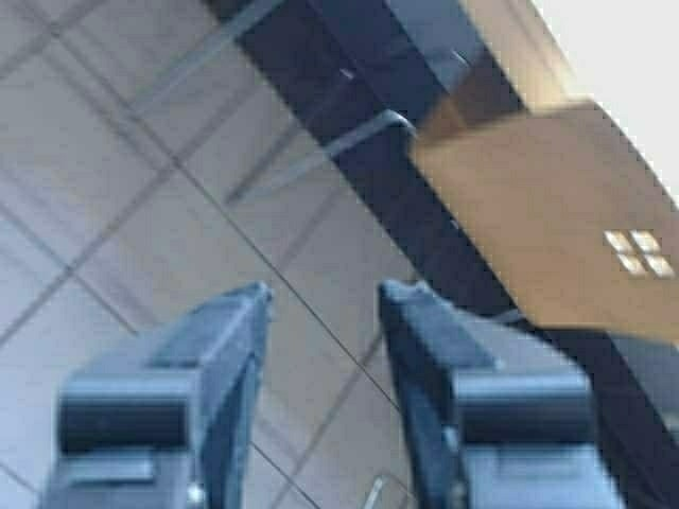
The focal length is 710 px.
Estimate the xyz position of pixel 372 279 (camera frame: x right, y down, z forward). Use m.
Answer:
(0.069, 0.011, 1.499)

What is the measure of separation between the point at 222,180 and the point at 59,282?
35.0cm

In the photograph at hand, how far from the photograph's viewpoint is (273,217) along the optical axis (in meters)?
1.364

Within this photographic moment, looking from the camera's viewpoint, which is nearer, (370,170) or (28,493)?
(28,493)

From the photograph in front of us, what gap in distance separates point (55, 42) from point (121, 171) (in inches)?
8.73

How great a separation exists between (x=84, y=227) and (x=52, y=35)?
1.004ft

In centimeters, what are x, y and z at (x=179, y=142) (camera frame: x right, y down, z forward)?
(-28.7, -23.6, 126.1)

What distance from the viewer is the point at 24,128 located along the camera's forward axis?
3.566ft

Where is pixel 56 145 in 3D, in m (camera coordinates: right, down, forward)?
(-0.448, -0.203, 1.114)

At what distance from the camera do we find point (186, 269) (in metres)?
1.254

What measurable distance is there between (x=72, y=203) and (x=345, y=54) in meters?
0.586

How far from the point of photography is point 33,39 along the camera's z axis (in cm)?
109.7

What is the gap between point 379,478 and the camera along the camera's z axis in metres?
1.461

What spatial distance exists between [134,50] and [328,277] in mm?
554

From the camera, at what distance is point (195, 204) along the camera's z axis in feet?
4.193

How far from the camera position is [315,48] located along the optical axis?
1.364 m

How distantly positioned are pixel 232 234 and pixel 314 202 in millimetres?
195

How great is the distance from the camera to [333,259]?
4.717 ft

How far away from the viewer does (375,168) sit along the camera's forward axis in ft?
4.905
